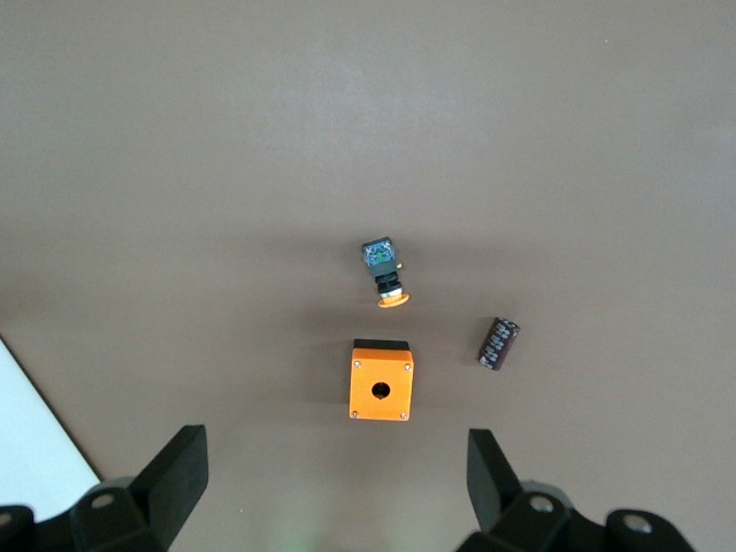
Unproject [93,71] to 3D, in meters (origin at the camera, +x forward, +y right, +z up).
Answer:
(0.490, -0.308, 0.229)

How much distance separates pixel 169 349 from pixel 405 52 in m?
0.460

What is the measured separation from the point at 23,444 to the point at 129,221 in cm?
30.4

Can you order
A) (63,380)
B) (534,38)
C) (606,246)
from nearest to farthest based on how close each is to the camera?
(534,38), (606,246), (63,380)

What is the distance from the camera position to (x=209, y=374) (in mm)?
581

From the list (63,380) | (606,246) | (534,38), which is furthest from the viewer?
(63,380)

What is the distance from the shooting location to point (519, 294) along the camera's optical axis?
1.826 ft

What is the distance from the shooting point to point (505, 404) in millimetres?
594

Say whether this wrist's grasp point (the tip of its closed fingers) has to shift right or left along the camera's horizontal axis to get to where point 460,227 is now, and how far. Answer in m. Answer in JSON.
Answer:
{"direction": "right", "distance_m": 0.118}

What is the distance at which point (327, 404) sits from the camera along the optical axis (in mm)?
593

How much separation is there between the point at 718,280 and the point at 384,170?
0.440 meters

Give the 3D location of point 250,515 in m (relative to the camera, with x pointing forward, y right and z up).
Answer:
(0.636, -0.174, -0.343)

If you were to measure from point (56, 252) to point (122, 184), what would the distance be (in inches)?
4.82

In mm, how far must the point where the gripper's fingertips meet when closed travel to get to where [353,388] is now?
366

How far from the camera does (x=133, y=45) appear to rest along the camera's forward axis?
1.586ft

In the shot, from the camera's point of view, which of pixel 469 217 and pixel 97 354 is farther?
pixel 97 354

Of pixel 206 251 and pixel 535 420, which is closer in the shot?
pixel 206 251

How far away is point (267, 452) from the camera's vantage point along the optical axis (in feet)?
2.004

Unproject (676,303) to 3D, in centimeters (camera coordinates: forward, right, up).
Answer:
(56.0, 38.9, -3.2)

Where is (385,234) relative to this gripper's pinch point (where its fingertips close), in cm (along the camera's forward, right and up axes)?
(37.3, 2.9, 11.2)

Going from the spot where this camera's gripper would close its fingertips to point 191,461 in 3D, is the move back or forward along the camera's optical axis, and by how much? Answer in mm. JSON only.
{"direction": "back", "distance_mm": 26}

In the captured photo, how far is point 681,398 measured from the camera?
59.3 cm

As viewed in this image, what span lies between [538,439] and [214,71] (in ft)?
2.026

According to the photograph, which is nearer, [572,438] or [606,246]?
[606,246]

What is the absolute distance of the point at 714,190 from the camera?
20.69 inches

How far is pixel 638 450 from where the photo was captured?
2.010 feet

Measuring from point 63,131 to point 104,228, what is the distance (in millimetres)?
115
